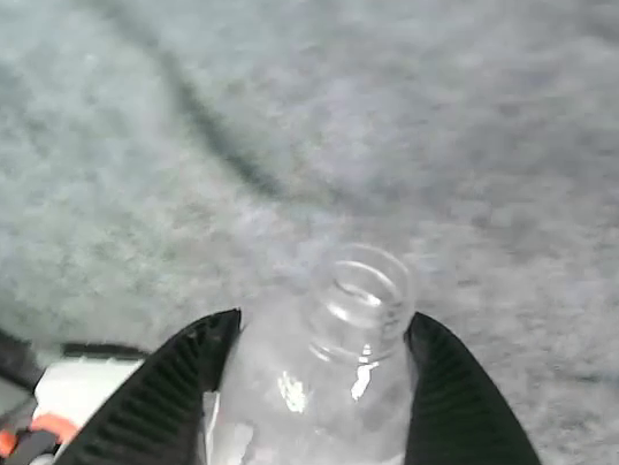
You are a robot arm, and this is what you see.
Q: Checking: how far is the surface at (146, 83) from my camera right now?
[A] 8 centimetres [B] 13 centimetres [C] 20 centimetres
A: B
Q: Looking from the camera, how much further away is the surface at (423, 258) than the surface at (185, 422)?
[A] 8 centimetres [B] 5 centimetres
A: B
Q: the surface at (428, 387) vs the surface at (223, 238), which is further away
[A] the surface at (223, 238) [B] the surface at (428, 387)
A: A
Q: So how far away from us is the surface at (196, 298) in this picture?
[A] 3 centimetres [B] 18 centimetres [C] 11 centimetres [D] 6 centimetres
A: B
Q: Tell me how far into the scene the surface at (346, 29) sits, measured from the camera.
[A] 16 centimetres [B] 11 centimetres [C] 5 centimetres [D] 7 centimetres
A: B
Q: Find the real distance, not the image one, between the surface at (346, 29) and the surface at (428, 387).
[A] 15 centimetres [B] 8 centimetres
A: B
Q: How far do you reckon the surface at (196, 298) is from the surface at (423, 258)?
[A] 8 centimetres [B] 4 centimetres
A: A
